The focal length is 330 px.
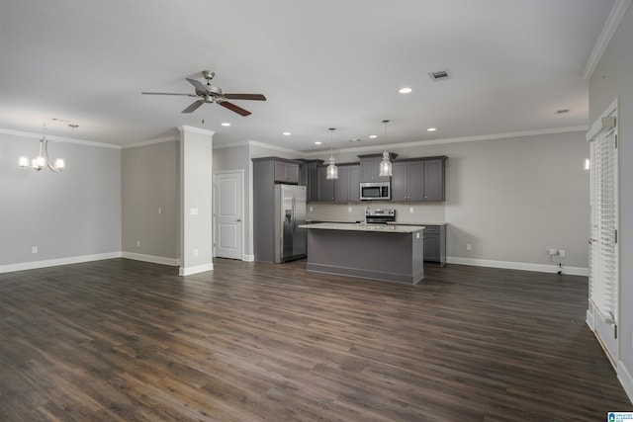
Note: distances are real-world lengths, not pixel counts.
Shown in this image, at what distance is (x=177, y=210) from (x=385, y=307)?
16.3 ft

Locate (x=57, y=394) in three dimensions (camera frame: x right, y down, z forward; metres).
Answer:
(-1.81, 1.29, 2.30)

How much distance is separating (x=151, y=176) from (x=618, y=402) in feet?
26.5

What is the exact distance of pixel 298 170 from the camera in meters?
8.16

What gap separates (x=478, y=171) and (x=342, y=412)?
20.3ft

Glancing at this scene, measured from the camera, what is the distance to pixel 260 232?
297 inches

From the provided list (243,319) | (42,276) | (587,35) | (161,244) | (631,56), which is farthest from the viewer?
(161,244)

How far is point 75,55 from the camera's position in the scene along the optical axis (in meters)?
3.11

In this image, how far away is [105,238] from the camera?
788cm

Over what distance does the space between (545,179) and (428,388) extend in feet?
18.5

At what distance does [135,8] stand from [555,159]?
695 cm

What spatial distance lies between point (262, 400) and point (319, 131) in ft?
16.9

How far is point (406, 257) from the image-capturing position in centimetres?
538

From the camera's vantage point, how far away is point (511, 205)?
6.59m

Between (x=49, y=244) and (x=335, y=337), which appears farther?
(x=49, y=244)

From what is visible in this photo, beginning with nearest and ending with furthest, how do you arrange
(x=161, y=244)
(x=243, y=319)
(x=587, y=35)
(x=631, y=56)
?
(x=631, y=56), (x=587, y=35), (x=243, y=319), (x=161, y=244)

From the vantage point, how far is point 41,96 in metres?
4.25

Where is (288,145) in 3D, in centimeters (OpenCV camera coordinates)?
(-69, -160, 805)

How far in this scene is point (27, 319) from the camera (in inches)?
149

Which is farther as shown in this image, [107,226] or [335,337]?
[107,226]

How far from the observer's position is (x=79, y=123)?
572 centimetres

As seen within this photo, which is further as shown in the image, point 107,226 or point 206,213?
point 107,226

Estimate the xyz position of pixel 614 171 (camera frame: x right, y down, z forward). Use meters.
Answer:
(2.44, -0.32, 2.69)
